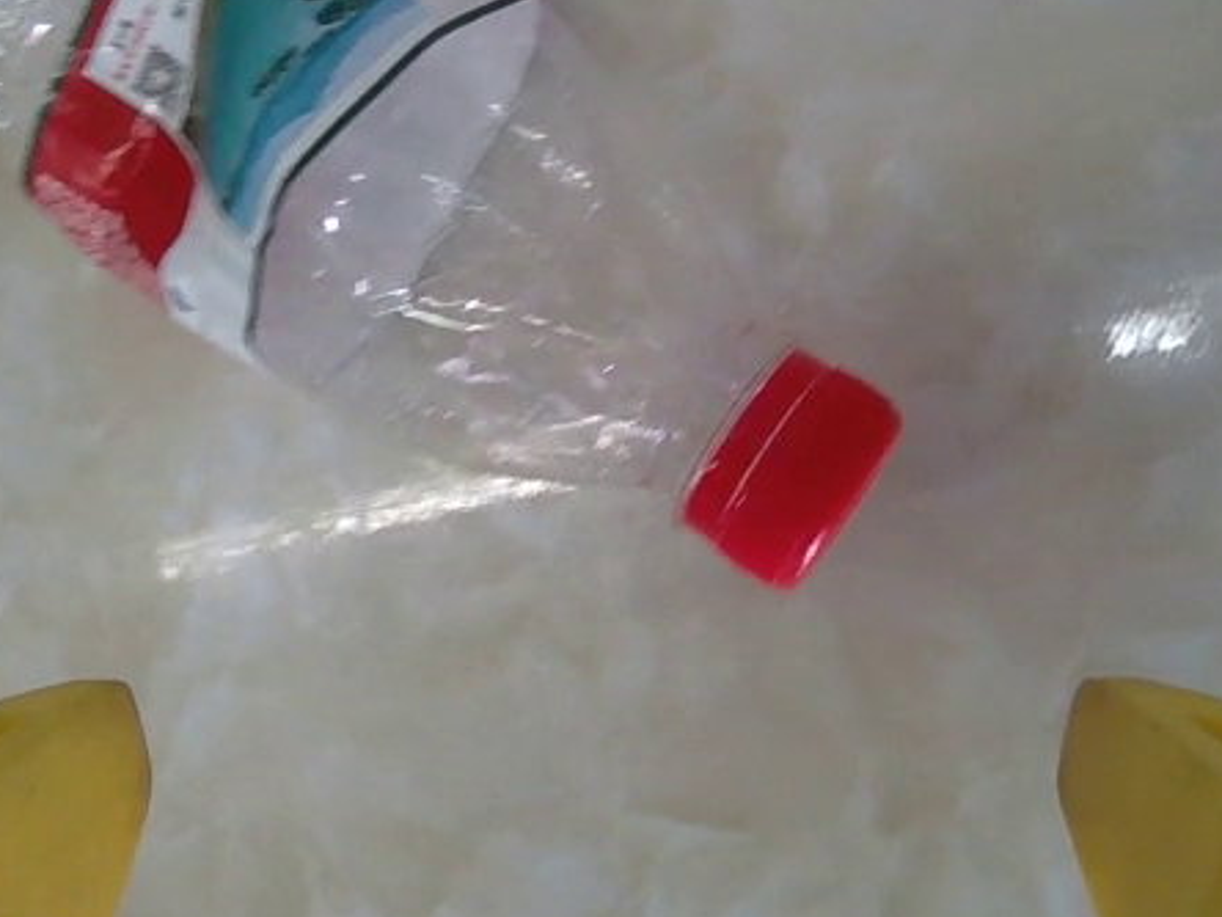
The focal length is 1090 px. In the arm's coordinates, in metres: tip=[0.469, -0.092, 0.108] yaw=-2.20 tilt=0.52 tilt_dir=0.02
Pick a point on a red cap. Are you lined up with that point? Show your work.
Red cap: pixel (791, 464)
Spot straight below the gripper: (741, 565)
Gap right in the image ≈ 0.007 m
Gap up in the image ≈ 0.014 m
Image right, in the arm's axes = (cos(yaw), sin(yaw)) = (cos(-2.20), sin(-2.20)) = (-0.589, -0.808)
Image up, in the arm's axes = (-sin(yaw), cos(yaw)) = (0.808, -0.589)
Move = gap right · image right + gap up · image up = 0.007 · (-0.589, -0.808) + 0.014 · (0.808, -0.589) = (0.007, -0.014) m
Goal = tip + move = (0.469, -0.092) + (0.007, -0.014) = (0.476, -0.106) m
Distance to move = √(0.007² + (-0.014)²) = 0.016 m
Lined up (within 0.02 m)? 0.016 < 0.02, so yes
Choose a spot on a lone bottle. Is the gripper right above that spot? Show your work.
Lone bottle: pixel (436, 273)
Spot straight below the gripper: (741, 565)
Gap right in the image ≈ -0.054 m
Gap up in the image ≈ 0.040 m
Image right, in the arm's axes = (cos(yaw), sin(yaw)) = (cos(-2.20), sin(-2.20)) = (-0.589, -0.808)
Image up, in the arm's axes = (-sin(yaw), cos(yaw)) = (0.808, -0.589)
Move = gap right · image right + gap up · image up = -0.054 · (-0.589, -0.808) + 0.040 · (0.808, -0.589) = (0.064, 0.020) m
Goal = tip + move = (0.469, -0.092) + (0.064, 0.020) = (0.533, -0.072) m
Distance to move = √(0.064² + 0.020²) = 0.067 m
Lined up (within 0.02 m)? 0.067 ≥ 0.02, so no
